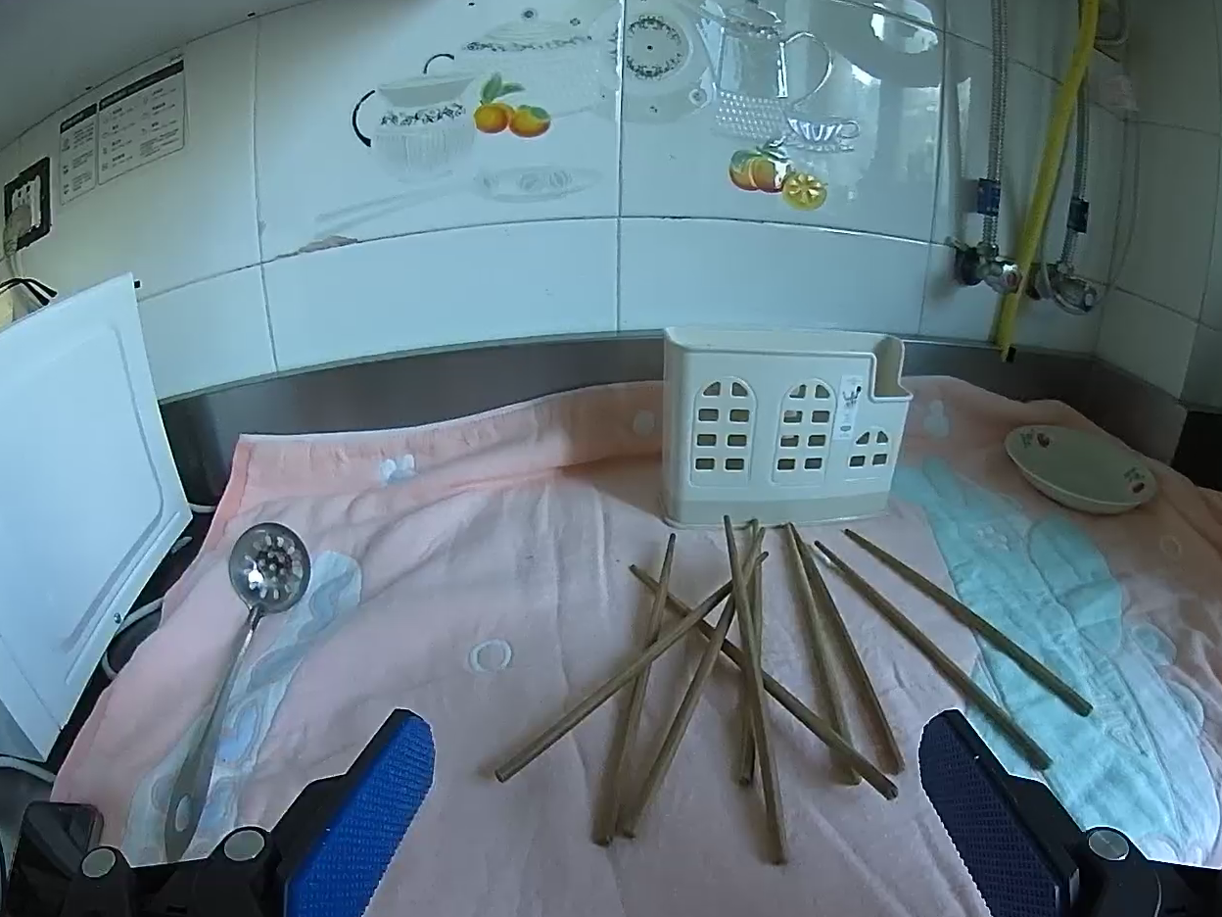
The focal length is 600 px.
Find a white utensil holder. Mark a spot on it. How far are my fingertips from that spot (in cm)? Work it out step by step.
Where the fingertips would meet: at (676, 703), depth ≈ 13.1 cm
White utensil holder: at (781, 423), depth ≈ 42.7 cm
Ahead = object depth − fingertip depth = 42.7 − 13.1 = 29.6 cm
Right of the fingertips ≈ 7.6 cm
Down from the fingertips ≈ -12.3 cm
Total distance = √(ahead² + right² + down²) = √(29.6² + 7.6² + (-12.3)²) = 32.9 cm
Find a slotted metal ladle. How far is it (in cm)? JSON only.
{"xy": [270, 564], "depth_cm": 35.4}
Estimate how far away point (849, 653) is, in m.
0.349
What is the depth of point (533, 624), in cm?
36.3
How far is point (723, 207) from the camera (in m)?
0.489
